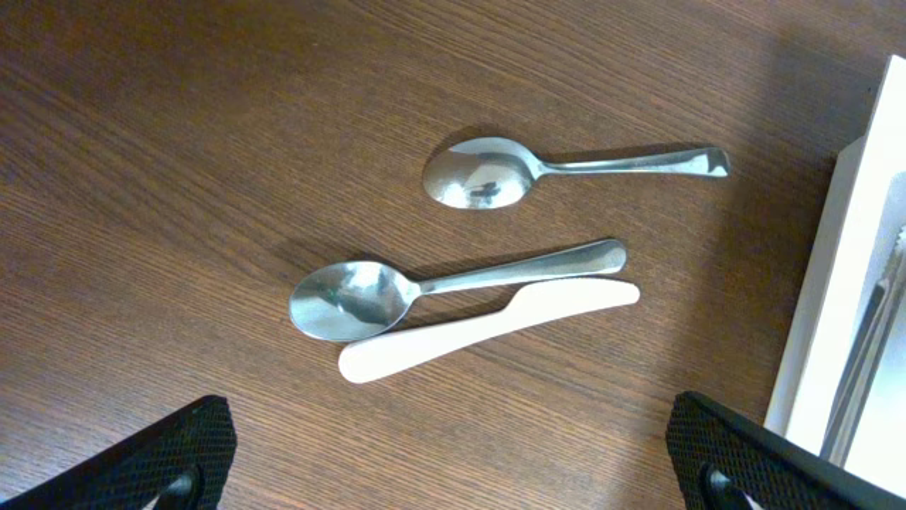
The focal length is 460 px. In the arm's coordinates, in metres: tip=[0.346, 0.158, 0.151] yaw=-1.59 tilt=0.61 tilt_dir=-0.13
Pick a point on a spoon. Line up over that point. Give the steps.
Spoon: at (483, 174)
Spot straight below the gripper: (429, 361)
Offset right in the image ≈ 0.028 m
Offset up in the image ≈ 0.107 m
Image right, in the arm's axes = (cos(yaw), sin(yaw)) = (cos(-1.59), sin(-1.59)) = (-0.019, -1.000)
Image up, in the arm's axes = (-sin(yaw), cos(yaw)) = (1.000, -0.019)
Move = offset right × image right + offset up × image up = 0.028 × (-0.019, -1.000) + 0.107 × (1.000, -0.019) = (0.106, -0.030) m
New position = tip + move = (0.346, 0.158) + (0.106, -0.030) = (0.452, 0.128) m
Length of the move = √(0.106² + (-0.030)²) = 0.110 m
Lined up already (within 0.02 m)? 0.110 ≥ 0.02, so no
